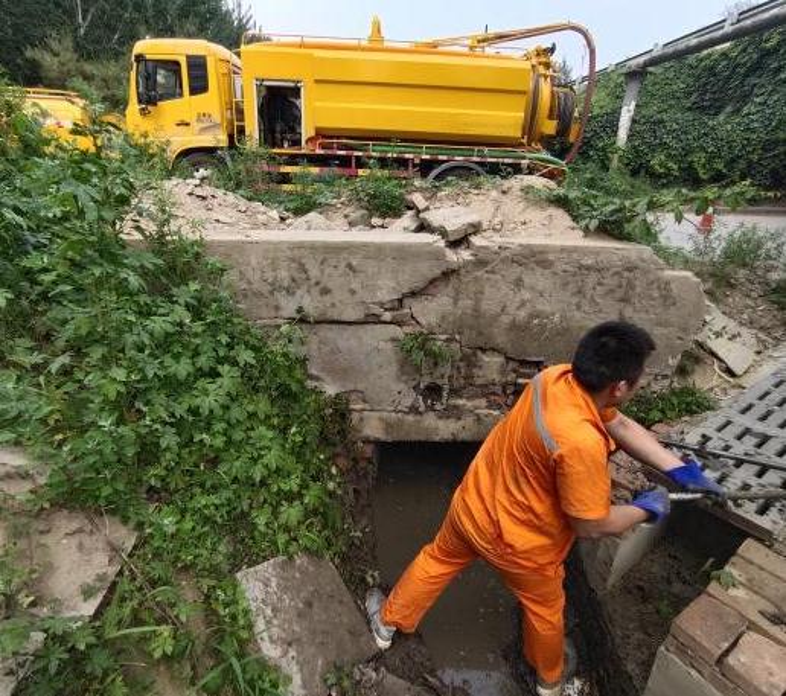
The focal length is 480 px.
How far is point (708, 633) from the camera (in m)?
1.71
